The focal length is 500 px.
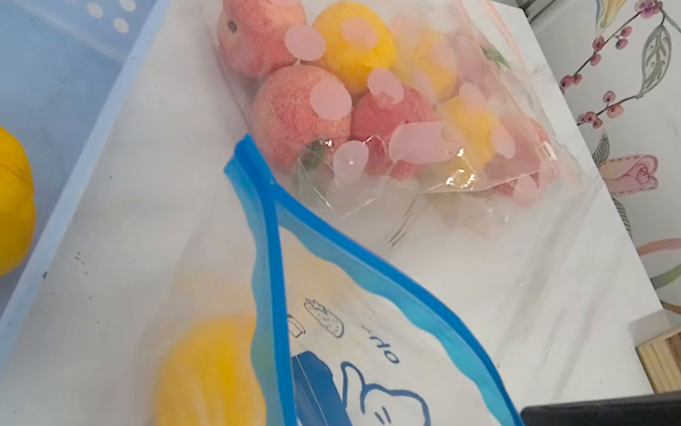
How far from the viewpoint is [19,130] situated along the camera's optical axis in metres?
0.250

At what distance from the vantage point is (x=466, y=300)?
0.390 metres

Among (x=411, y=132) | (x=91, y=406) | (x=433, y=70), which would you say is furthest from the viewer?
(x=433, y=70)

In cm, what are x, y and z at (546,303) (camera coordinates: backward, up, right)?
(-44.7, -7.5, 17.7)

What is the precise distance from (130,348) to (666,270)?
2.063 ft

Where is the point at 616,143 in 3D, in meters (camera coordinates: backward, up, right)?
(-0.672, 0.079, 0.348)

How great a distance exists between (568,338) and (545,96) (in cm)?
28.3

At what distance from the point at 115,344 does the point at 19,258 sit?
63 mm

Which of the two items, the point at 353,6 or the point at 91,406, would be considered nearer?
the point at 91,406

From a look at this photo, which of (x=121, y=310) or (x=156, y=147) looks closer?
(x=121, y=310)

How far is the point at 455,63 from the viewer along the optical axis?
396mm

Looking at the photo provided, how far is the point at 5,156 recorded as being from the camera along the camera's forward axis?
191mm

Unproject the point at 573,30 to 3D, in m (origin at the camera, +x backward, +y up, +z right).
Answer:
(-0.711, 0.223, 0.306)

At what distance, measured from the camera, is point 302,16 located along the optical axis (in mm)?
322

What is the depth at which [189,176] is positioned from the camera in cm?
29.6

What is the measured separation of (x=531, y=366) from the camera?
401 mm

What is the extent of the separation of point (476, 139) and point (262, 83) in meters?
0.154

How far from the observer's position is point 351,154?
0.298 meters

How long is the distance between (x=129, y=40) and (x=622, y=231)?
535 mm

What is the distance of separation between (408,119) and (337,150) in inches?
2.08

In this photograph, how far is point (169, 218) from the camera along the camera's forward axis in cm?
27.8

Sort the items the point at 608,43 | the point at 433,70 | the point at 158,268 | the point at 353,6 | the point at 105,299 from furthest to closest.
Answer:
1. the point at 608,43
2. the point at 433,70
3. the point at 353,6
4. the point at 158,268
5. the point at 105,299

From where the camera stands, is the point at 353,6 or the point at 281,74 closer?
the point at 281,74
